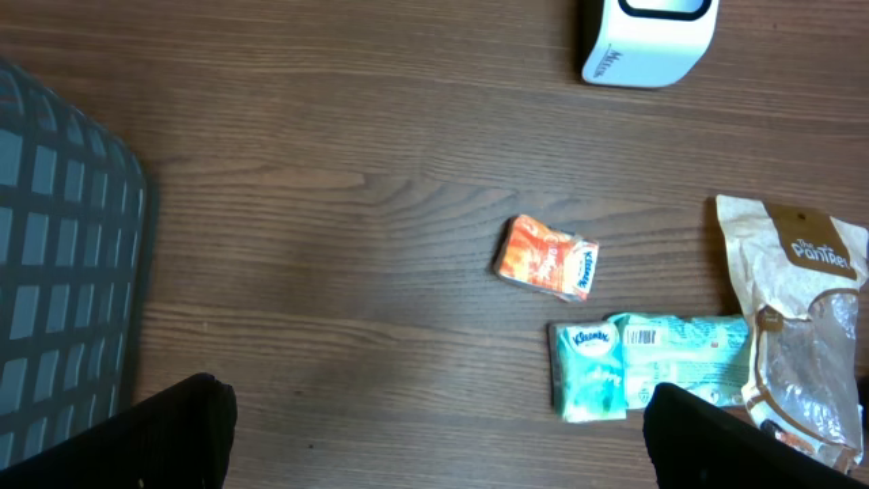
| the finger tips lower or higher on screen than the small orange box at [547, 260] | lower |
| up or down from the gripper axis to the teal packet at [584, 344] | down |
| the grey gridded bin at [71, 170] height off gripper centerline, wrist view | 0.4 cm up |
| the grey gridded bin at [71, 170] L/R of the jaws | left |
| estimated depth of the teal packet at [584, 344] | 34.6 cm |
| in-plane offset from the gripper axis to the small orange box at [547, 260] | 8.7 cm to the right, 9.1 cm down |
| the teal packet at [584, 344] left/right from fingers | 11.6 cm to the right |
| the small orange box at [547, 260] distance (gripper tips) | 26.8 cm |
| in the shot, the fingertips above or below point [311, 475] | above |
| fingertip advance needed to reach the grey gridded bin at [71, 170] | 16.2 cm |
